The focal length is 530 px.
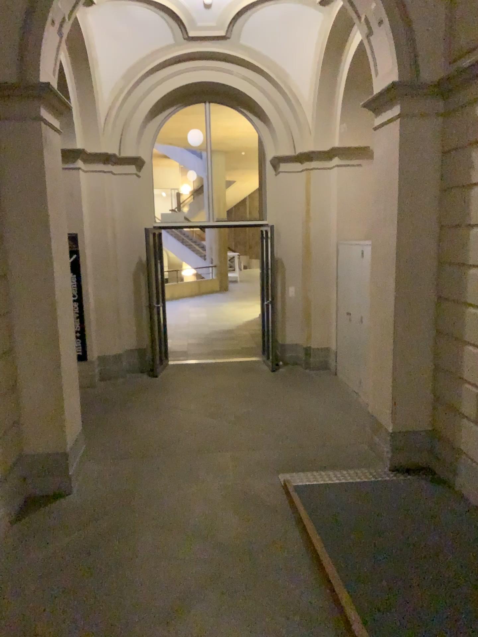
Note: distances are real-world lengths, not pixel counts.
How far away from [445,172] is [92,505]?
3.71 m

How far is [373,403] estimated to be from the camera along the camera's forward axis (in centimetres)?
483

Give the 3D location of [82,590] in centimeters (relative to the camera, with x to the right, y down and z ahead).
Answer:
(-90, 162, 308)

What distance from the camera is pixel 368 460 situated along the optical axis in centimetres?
464

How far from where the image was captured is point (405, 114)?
4.10 metres

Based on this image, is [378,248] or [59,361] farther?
[378,248]

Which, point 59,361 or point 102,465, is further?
point 102,465

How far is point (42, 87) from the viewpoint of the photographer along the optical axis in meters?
3.88

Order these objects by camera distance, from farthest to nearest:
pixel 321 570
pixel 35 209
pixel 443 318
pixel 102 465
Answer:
pixel 102 465, pixel 443 318, pixel 35 209, pixel 321 570

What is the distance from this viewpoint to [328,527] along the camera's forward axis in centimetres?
350

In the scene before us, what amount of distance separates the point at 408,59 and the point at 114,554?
4.12m

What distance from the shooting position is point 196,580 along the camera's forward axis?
10.3 ft

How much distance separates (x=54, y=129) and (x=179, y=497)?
2.98 metres

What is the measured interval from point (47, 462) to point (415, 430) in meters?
3.03

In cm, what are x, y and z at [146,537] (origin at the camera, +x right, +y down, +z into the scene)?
(-62, 153, 359)

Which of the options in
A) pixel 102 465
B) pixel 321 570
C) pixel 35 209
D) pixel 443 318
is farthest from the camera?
pixel 102 465

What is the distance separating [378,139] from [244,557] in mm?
3289

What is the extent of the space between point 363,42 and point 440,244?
5.98ft

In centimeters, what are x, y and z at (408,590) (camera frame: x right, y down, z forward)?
(89, 145, 278)

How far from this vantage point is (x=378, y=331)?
4551 mm

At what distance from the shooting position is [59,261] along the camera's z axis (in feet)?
13.6

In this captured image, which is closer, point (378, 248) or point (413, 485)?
point (413, 485)

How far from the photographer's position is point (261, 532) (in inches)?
142
